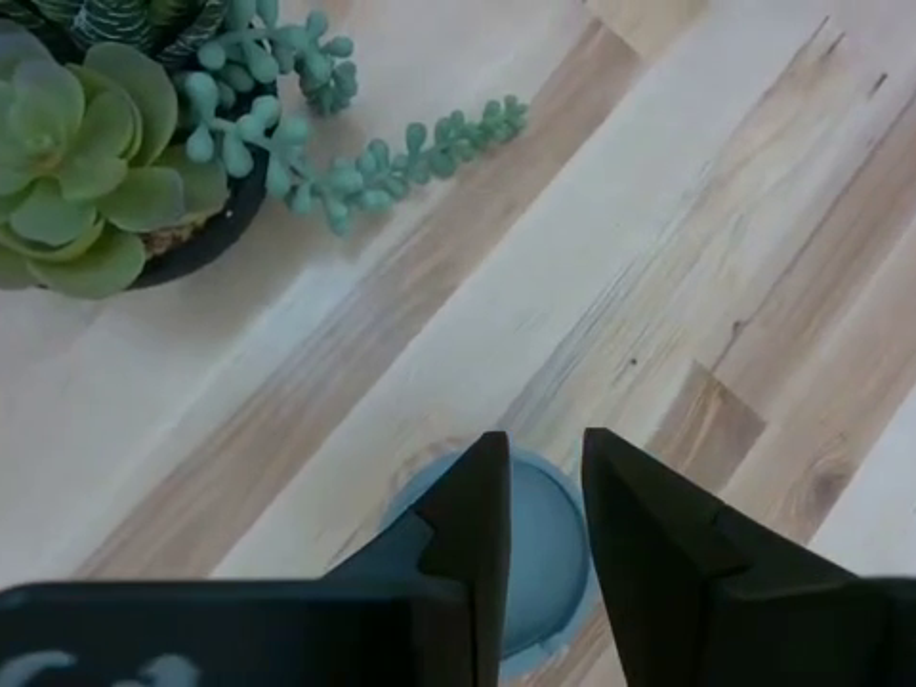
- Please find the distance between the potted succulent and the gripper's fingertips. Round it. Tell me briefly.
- Around 13 centimetres, I'd say.
